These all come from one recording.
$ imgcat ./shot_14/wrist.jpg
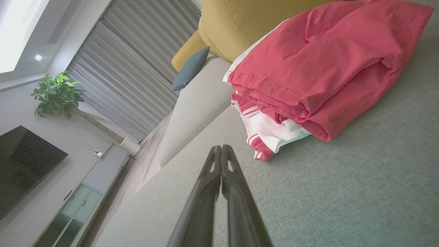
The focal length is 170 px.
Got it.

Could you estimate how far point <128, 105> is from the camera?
Approximately 3.78 metres.
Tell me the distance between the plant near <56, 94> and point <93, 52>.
Approximately 1.11 metres.
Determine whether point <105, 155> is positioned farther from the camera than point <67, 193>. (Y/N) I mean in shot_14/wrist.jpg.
Y.
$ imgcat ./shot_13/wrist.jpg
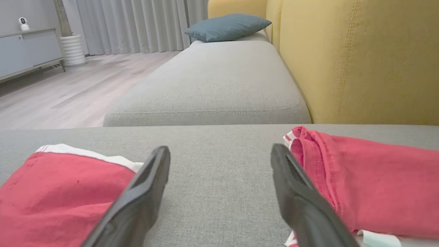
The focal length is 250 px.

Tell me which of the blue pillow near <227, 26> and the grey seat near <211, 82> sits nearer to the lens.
The grey seat.
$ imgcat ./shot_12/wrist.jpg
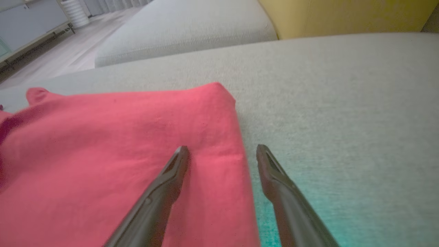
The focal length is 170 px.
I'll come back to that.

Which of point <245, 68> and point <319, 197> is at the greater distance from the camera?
Point <245, 68>.
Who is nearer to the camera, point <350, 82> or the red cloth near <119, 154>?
The red cloth near <119, 154>.
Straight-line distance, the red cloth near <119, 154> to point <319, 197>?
Approximately 0.12 metres.
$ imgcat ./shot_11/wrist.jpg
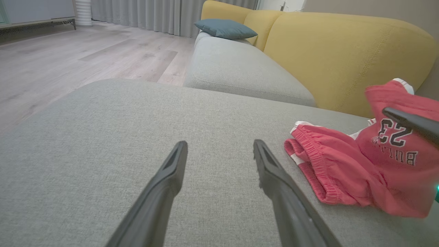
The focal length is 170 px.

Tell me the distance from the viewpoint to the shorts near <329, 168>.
Approximately 0.22 metres.
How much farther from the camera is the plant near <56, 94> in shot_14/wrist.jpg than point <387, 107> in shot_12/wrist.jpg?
2.55 metres.
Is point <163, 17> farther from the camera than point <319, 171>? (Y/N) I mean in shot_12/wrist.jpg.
Y.
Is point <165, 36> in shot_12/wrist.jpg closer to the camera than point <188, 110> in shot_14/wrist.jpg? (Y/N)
Y.
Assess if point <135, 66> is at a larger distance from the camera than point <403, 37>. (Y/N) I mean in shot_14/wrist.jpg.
Y.
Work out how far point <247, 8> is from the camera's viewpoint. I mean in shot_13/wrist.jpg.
Approximately 2.66 metres.
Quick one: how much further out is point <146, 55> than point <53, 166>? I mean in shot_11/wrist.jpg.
Approximately 1.66 metres.
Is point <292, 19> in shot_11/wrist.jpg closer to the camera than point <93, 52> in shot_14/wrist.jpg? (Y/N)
Y.
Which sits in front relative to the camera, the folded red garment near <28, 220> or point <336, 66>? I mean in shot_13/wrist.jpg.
The folded red garment near <28, 220>.
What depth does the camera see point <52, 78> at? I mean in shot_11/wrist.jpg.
Approximately 1.07 metres.
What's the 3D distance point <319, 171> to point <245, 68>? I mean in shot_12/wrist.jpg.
Approximately 0.15 metres.
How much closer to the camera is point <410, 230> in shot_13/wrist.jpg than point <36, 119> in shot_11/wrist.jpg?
0.07 metres.
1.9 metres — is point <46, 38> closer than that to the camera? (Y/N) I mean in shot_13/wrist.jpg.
N.
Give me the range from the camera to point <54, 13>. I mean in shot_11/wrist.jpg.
Approximately 1.84 metres.
